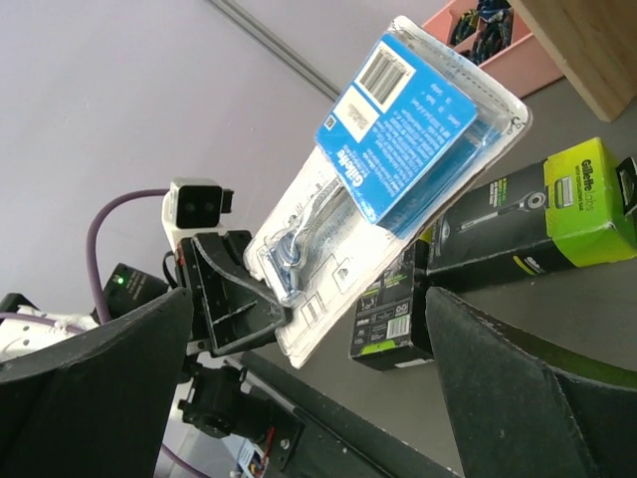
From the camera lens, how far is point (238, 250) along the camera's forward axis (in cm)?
32.5

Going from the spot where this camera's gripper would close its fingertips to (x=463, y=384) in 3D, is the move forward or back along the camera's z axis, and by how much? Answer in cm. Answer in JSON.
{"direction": "back", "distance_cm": 3.6}

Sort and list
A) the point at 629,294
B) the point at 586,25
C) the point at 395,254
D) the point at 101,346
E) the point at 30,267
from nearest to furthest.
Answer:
the point at 101,346 < the point at 395,254 < the point at 629,294 < the point at 586,25 < the point at 30,267

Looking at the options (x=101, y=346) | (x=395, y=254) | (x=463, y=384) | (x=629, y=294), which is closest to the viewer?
(x=101, y=346)

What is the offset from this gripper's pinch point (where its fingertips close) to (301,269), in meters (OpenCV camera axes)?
(-0.007, -0.003, 0.103)

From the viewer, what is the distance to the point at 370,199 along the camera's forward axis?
0.192 meters

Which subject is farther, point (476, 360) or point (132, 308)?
point (132, 308)

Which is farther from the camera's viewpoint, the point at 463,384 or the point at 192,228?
the point at 192,228

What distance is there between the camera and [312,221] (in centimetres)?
24.2

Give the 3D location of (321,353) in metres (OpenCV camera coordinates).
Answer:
(0.006, 0.175, 0.617)

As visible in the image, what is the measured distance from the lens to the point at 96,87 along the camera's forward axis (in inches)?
31.25

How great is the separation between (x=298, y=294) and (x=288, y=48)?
0.905 metres

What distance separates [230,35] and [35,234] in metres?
0.618

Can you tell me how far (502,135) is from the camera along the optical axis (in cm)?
16.5

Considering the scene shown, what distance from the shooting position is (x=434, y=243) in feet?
1.476

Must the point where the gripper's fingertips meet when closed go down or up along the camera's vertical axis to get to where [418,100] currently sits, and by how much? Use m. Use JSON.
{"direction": "up", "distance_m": 0.086}

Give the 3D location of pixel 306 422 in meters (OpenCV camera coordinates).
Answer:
(-0.018, 0.261, 0.561)

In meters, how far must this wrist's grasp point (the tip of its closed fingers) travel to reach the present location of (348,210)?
0.092

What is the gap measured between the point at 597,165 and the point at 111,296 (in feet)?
1.459

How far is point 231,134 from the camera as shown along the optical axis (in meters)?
0.936

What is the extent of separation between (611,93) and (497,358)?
0.425 m

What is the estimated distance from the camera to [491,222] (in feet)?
1.307

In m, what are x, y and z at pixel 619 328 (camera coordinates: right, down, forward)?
(0.241, 0.069, 0.308)

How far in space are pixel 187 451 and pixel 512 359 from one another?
2.976ft

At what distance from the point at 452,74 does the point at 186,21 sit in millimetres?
896

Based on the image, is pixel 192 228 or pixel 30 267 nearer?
pixel 192 228

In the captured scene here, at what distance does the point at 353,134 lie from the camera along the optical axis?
0.210 m
